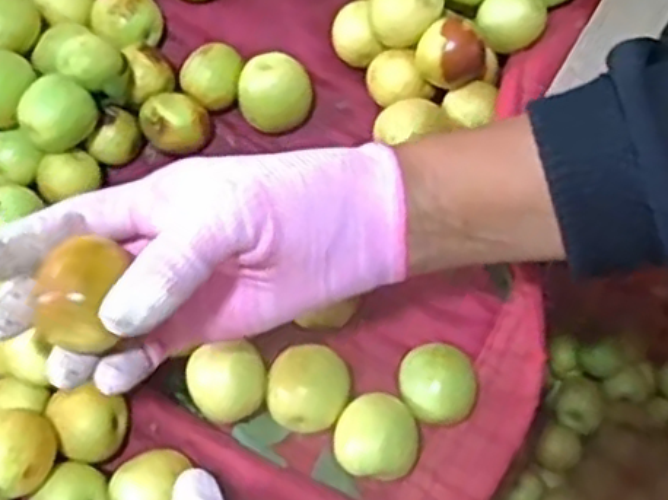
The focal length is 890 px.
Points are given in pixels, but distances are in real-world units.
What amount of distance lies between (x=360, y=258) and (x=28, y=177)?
23.6cm

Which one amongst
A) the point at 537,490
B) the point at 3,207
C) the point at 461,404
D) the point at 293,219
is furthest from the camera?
the point at 537,490

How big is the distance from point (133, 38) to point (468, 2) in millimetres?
201

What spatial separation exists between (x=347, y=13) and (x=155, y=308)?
0.274 meters

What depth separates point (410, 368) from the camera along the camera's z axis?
432 millimetres

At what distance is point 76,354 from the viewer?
35.9 cm

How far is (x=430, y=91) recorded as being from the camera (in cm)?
50.7

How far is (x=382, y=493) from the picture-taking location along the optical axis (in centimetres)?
42.9

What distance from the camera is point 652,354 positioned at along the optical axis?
0.744 m

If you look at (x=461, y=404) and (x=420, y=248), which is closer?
(x=420, y=248)

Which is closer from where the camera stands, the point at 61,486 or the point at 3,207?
the point at 61,486

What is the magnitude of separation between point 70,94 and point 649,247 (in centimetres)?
31.4

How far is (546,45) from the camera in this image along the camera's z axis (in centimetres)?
50.9

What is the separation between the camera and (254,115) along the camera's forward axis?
52.4 cm

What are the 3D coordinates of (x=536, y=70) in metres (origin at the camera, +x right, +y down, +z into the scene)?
(0.112, -0.100, 0.494)

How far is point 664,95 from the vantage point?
35.1 centimetres

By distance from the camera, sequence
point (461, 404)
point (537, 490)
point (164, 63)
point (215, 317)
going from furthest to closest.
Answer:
1. point (537, 490)
2. point (164, 63)
3. point (461, 404)
4. point (215, 317)

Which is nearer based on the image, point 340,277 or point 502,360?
point 340,277

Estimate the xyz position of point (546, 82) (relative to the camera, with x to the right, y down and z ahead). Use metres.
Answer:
(0.118, -0.093, 0.493)

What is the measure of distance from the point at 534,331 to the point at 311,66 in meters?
0.215

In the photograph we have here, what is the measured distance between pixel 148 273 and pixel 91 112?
199mm

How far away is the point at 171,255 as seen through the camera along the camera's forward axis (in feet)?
1.087

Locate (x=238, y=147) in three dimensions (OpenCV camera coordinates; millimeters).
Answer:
(-57, -61, 535)
